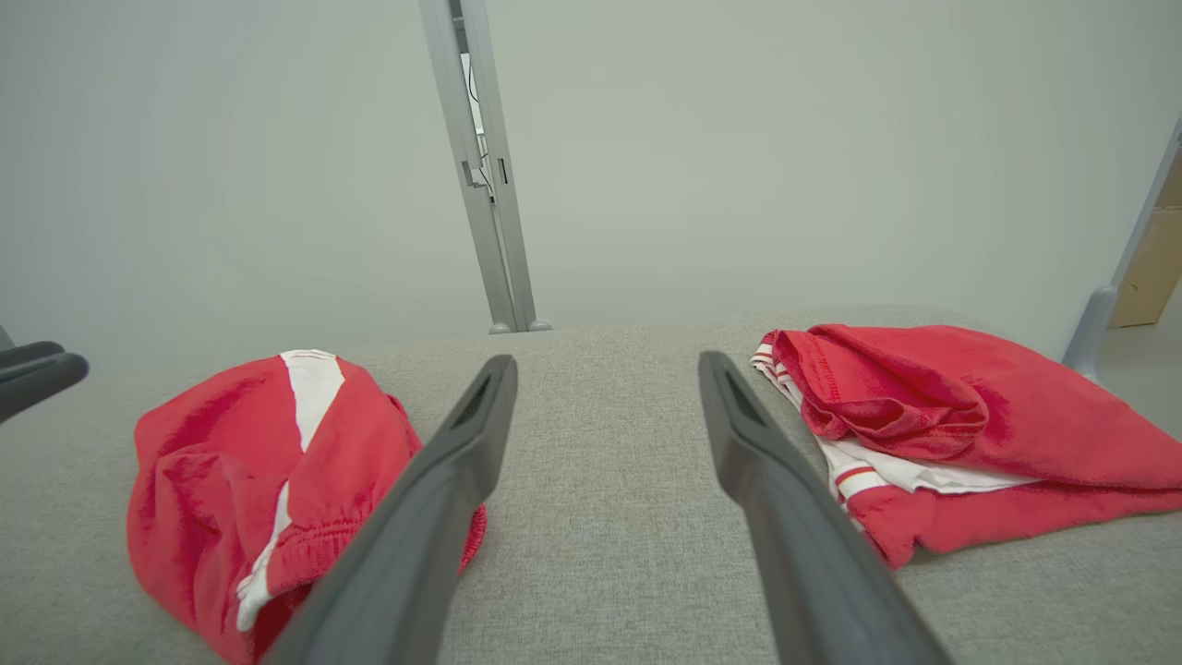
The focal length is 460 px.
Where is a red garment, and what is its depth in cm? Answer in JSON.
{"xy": [281, 444], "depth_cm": 28.6}
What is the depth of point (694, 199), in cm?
67.1
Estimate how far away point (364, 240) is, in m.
0.711
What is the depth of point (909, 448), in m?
0.233
